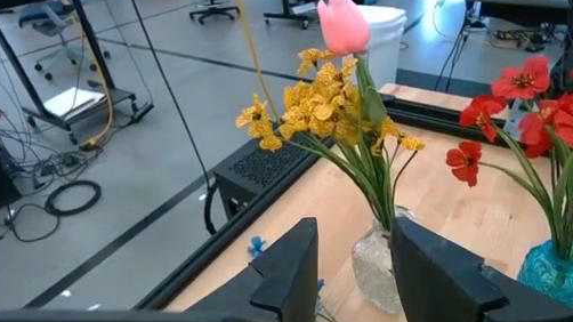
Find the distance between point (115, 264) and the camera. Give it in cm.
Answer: 173.7 centimetres
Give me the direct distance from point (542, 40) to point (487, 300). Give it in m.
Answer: 4.061 metres
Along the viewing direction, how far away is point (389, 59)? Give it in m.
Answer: 2.536 metres
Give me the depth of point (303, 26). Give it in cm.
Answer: 469.5 centimetres
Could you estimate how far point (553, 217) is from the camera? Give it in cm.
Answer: 28.0 centimetres
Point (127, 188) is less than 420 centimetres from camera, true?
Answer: yep
